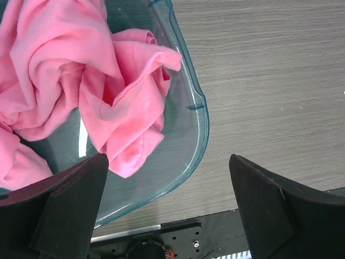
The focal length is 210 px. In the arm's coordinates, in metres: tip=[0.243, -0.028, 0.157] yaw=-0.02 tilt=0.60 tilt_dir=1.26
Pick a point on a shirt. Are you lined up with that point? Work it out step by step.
Shirt: pixel (65, 65)
Spot straight below the gripper: (154, 124)
Error right in the picture ≈ -0.073 m
Error up in the picture ≈ 0.062 m
Picture right, in the arm's axes = (cos(yaw), sin(yaw)) = (cos(-0.02), sin(-0.02)) = (1.000, -0.020)
Picture up, in the arm's axes = (-sin(yaw), cos(yaw)) = (0.020, 1.000)
Move = error right · picture right + error up · picture up = -0.073 · (1.000, -0.020) + 0.062 · (0.020, 1.000) = (-0.072, 0.063) m
Target = tip + move = (0.243, -0.028) + (-0.072, 0.063) = (0.171, 0.035) m
Length of the move = √((-0.072)² + 0.063²) = 0.096 m
Lined up (within 0.02 m)? 0.096 ≥ 0.02, so no
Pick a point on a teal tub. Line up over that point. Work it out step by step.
Teal tub: pixel (200, 116)
Spot straight below the gripper: (154, 124)
Error right in the picture ≈ 0.044 m
Error up in the picture ≈ 0.014 m
Picture right, in the arm's axes = (cos(yaw), sin(yaw)) = (cos(-0.02), sin(-0.02)) = (1.000, -0.020)
Picture up, in the arm's axes = (-sin(yaw), cos(yaw)) = (0.020, 1.000)
Move = error right · picture right + error up · picture up = 0.044 · (1.000, -0.020) + 0.014 · (0.020, 1.000) = (0.044, 0.013) m
Target = tip + move = (0.243, -0.028) + (0.044, 0.013) = (0.287, -0.015) m
Length of the move = √(0.044² + 0.013²) = 0.046 m
Lined up before the move (within 0.02 m)? 0.046 ≥ 0.02, so no
